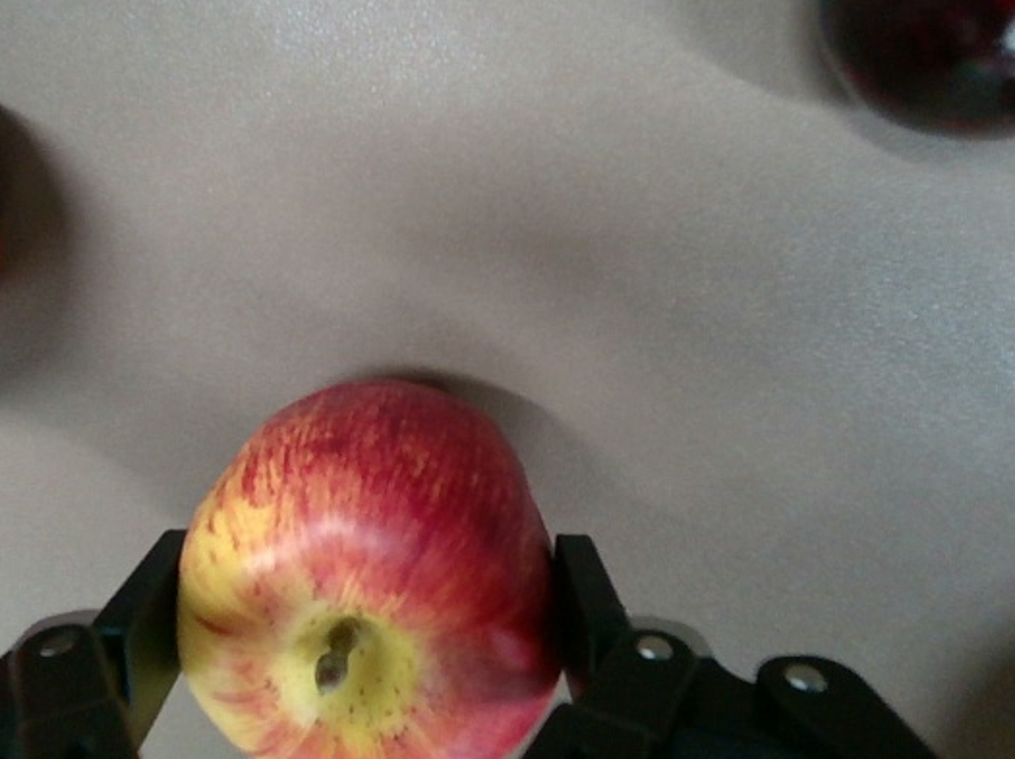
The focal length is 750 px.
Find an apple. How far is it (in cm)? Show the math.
Position in the image: (364, 586)
Endpoints: (180, 568), (550, 568)
Size in pixels = 550 - 180 = 370 px
Actual size ≈ 6.5 cm
Distance from the camera = focal length × actual size / size in pixels = 750 × 6.5 / 370 = 13.2 cm
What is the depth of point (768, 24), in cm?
15.1
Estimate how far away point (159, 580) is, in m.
0.13
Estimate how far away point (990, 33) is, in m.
0.11
